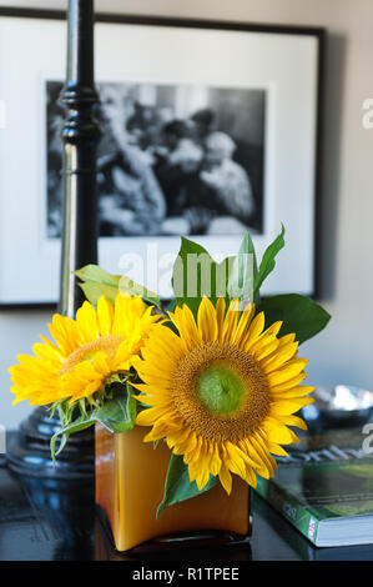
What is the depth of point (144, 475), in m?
0.574
